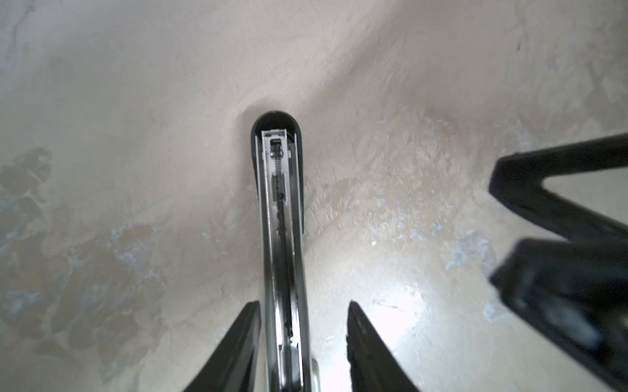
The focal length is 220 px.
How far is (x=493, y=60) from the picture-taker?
0.151 meters

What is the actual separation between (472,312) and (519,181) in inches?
3.77

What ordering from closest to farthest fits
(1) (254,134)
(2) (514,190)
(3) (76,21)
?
(2) (514,190) → (1) (254,134) → (3) (76,21)

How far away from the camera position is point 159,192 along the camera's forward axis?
0.142m

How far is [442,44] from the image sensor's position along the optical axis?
0.498 ft

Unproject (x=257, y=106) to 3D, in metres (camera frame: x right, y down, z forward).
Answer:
(-0.029, -0.052, 0.147)

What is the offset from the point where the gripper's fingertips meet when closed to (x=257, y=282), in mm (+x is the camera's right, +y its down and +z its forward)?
(-27, 4, 44)

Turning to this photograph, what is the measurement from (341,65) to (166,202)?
144 millimetres

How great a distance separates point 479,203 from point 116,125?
0.799 ft

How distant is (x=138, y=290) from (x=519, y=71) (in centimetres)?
28.7

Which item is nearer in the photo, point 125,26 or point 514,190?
point 514,190

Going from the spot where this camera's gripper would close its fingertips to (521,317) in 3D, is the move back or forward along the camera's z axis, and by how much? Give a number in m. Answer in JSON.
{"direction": "back", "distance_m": 0.048}

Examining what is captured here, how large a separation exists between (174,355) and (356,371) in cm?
11.4

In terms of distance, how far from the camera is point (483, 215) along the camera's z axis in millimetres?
144

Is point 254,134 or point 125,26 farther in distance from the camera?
point 125,26

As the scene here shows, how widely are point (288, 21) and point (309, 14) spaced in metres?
0.015

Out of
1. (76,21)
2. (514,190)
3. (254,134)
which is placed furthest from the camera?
(76,21)

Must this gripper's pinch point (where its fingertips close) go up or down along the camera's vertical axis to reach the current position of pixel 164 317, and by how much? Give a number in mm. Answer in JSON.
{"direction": "down", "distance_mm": 24}

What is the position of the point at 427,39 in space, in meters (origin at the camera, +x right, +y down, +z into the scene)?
(0.088, -0.097, 0.152)

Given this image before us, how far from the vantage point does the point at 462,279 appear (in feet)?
0.461

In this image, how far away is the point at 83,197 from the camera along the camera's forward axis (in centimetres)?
14.1

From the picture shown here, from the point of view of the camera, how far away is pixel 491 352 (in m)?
0.138

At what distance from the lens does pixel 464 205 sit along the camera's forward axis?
14.4 centimetres

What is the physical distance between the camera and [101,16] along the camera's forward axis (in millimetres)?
150

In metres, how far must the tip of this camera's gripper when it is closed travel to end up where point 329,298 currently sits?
0.050

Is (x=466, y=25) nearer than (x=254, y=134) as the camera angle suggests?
No

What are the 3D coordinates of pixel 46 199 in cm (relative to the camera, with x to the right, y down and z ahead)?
(-16.4, 0.6, 14.0)
